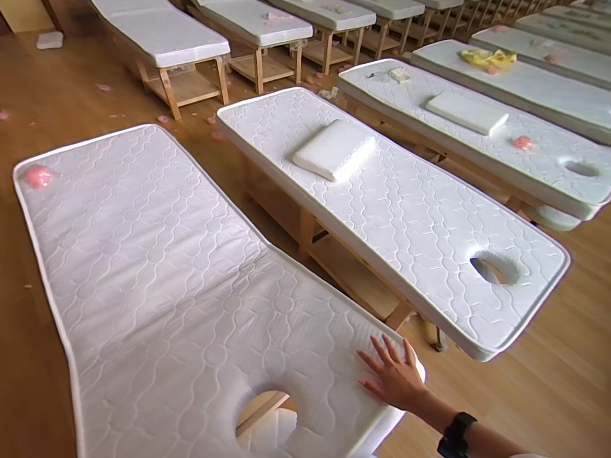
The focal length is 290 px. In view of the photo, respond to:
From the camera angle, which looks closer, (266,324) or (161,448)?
(161,448)

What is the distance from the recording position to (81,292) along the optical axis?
977mm

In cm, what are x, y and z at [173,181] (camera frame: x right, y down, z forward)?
(-62.3, -22.4, 138.1)

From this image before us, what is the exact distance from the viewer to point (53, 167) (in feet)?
4.507

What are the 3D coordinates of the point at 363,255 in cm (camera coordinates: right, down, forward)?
(25.1, 11.7, 126.9)

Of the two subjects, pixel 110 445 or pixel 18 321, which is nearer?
pixel 110 445

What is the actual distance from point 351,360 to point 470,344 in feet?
1.893

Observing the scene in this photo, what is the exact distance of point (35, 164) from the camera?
1.366 m

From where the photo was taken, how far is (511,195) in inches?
84.01

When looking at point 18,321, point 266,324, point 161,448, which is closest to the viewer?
point 161,448

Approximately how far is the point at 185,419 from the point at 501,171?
7.333 ft

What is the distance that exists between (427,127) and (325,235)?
1.139 metres

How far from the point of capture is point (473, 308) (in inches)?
42.87

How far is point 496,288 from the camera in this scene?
1152mm

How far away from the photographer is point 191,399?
2.260 feet

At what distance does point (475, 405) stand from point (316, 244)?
118.3cm

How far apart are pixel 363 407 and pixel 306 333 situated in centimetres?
23.1

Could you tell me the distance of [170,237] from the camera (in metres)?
1.151

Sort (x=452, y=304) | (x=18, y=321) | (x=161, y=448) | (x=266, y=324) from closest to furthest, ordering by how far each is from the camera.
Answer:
(x=161, y=448), (x=266, y=324), (x=452, y=304), (x=18, y=321)

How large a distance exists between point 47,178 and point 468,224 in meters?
1.983

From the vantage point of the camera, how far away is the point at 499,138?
2032 millimetres

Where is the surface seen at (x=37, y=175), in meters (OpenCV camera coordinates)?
(-1.218, -0.242, 1.328)
